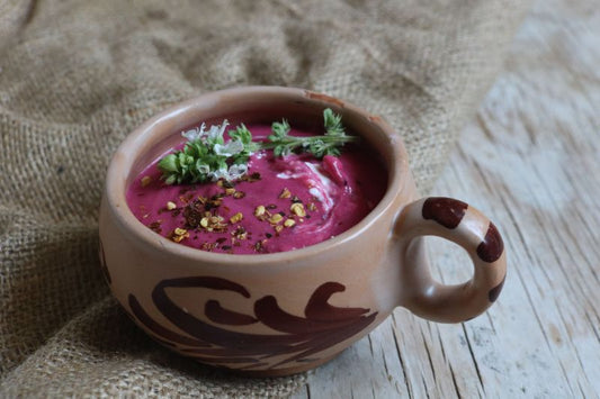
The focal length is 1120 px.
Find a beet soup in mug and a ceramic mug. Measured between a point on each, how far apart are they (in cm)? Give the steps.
Beet soup in mug: at (259, 186), depth ≈ 40.3 cm
Ceramic mug: at (288, 282), depth ≈ 36.8 cm
Gap across the image ≈ 3.4 cm
Depth gap = 40.3 - 36.8 = 3.5 cm
Straight-line distance = √(gap across the image² + depth gap²) = √(3.4² + 3.5²) = 4.9 cm
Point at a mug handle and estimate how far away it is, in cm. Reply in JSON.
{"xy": [462, 235], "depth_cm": 37.6}
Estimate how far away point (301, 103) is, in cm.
44.2
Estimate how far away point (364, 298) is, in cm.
38.3
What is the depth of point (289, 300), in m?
0.371
